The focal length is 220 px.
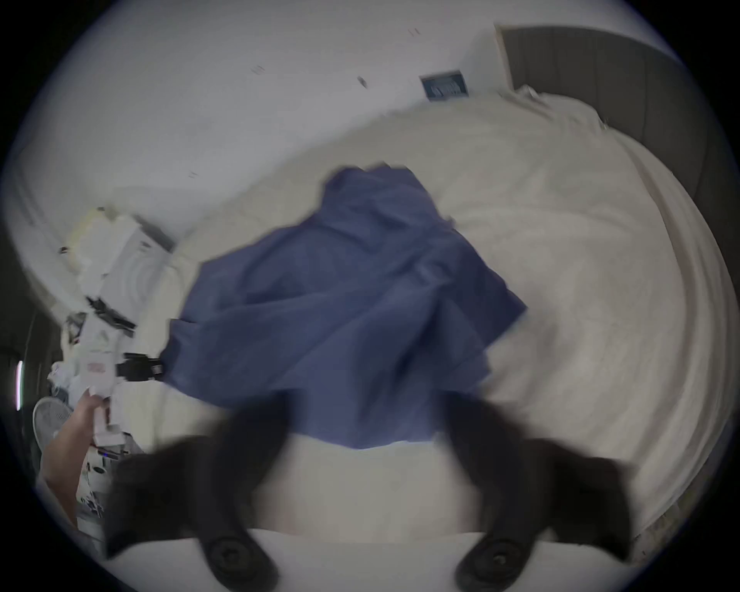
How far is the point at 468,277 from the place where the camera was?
0.179 metres

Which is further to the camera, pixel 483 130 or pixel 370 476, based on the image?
pixel 483 130

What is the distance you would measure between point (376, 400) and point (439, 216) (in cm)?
20.0

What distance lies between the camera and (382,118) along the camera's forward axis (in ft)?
1.768

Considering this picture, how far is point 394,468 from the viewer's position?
0.144 metres

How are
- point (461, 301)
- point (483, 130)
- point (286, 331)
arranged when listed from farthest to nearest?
point (483, 130) > point (286, 331) > point (461, 301)

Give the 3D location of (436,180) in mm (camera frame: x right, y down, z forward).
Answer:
(93, -163, 271)

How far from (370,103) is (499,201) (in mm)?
815

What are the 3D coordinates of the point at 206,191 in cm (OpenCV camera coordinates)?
(-92.6, -59.2, 91.3)

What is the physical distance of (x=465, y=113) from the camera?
353 mm

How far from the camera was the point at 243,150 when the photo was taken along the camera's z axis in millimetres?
768

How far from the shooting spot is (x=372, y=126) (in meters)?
0.516

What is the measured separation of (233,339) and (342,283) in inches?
7.08

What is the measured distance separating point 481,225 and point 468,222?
0.050 feet

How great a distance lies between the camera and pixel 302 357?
8.79 inches

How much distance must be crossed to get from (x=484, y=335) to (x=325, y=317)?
0.159 m

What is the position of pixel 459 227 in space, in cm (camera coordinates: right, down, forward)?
(9.7, -7.6, 21.9)

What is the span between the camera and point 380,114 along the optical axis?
585 mm

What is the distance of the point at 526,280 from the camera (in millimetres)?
167

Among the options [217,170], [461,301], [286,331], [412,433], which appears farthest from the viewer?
[217,170]

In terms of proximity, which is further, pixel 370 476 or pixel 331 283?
pixel 331 283

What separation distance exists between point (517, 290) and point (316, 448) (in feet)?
0.786

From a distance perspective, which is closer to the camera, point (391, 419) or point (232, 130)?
point (391, 419)
